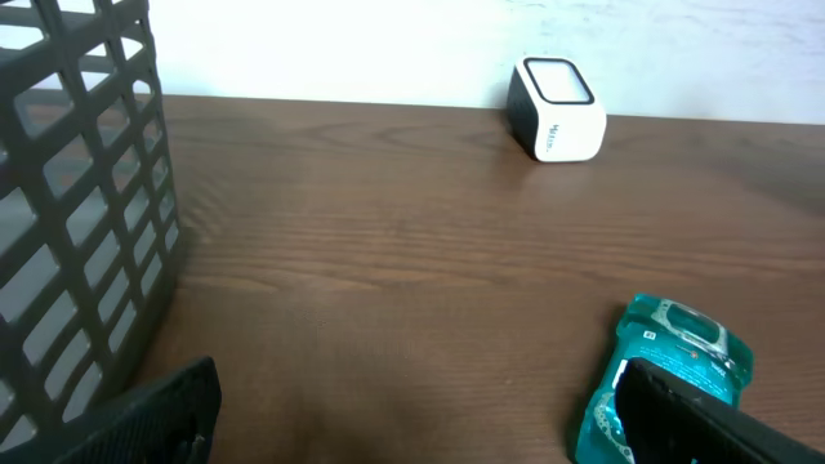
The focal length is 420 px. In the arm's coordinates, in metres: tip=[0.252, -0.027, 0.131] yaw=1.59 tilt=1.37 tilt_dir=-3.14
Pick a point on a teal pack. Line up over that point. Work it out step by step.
Teal pack: pixel (668, 334)
Going straight down, the gripper lands: below the image
Gap right in the image ≈ 0.165 m
Gap up in the image ≈ 0.109 m
Image right, in the arm's axes = (cos(yaw), sin(yaw)) = (cos(1.59), sin(1.59)) = (-0.019, 1.000)
Image up, in the arm's axes = (-sin(yaw), cos(yaw)) = (-1.000, -0.019)
Move = gap right × image right + gap up × image up = 0.165 × (-0.019, 1.000) + 0.109 × (-1.000, -0.019) = (-0.112, 0.163) m
New position = tip + move = (0.252, -0.027) + (-0.112, 0.163) = (0.140, 0.136) m
Length of the move = √((-0.112)² + 0.163²) = 0.198 m
Already lined up (within 0.02 m)? 0.198 ≥ 0.02, so no
